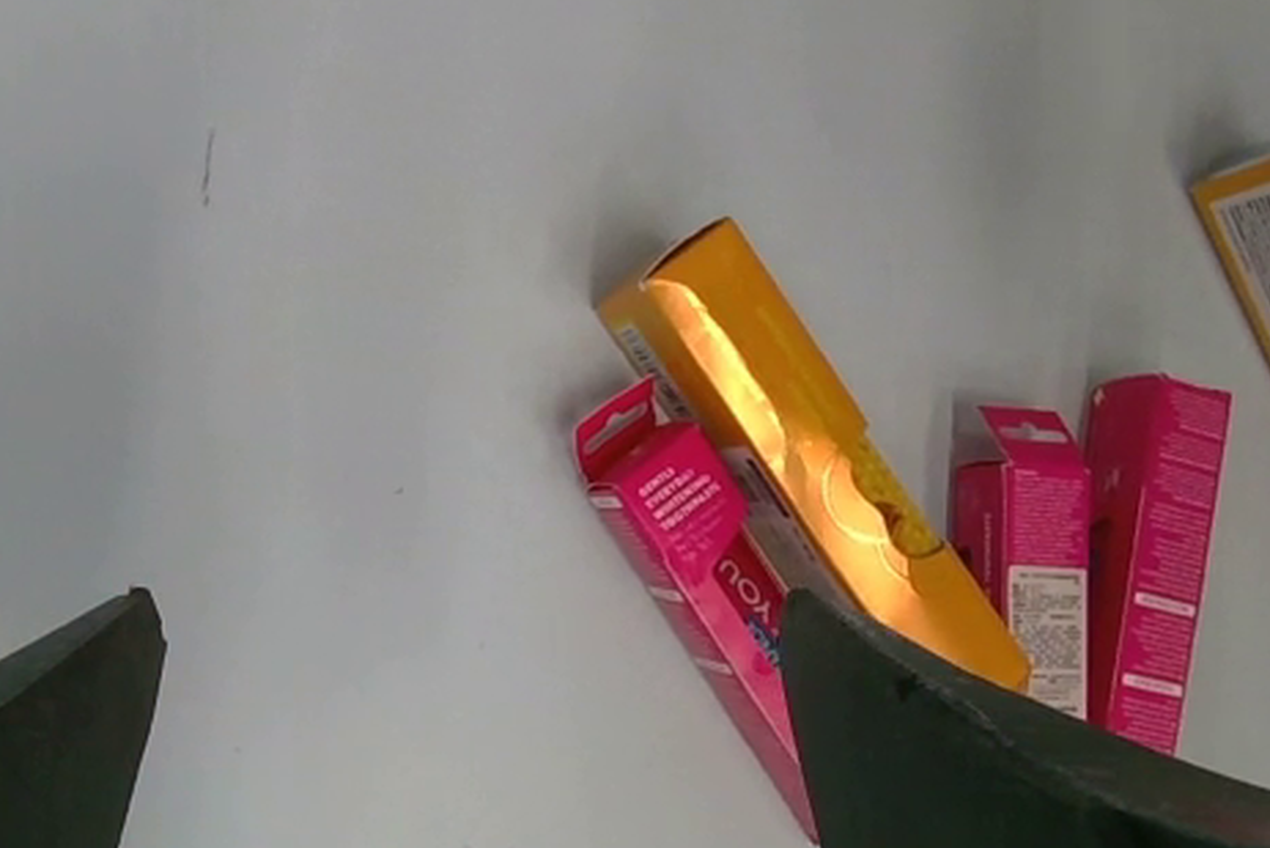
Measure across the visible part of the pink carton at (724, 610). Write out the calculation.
Physical size ≈ 3.9 cm
Opposite edges: (682, 638), (774, 578)
Size in the image = sqrt((774 - 682)^2 + (638 - 578)^2) = 110 px
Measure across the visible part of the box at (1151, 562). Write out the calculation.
Physical size ≈ 4.0 cm
Opposite edges: (1093, 554), (1205, 570)
Size in the image = sqrt((1205 - 1093)^2 + (570 - 554)^2) = 113 px
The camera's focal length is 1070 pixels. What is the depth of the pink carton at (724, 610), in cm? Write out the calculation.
Depth = focal length * physical size / size in the image = 1070 * 3.9 / 110 = 37.9 cm
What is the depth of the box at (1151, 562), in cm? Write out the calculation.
Depth = focal length * physical size / size in the image = 1070 * 4.0 / 113 = 37.9 cm
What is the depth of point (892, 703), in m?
0.109
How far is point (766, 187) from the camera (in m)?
0.398
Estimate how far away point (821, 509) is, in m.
0.344
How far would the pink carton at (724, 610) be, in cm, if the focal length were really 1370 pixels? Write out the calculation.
Depth = focal length * physical size / size in the image = 1370 * 3.9 / 110 = 48.6 cm
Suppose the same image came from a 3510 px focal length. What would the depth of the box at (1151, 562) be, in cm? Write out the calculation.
Depth = focal length * physical size / size in the image = 3510 * 4.0 / 113 = 124.2 cm
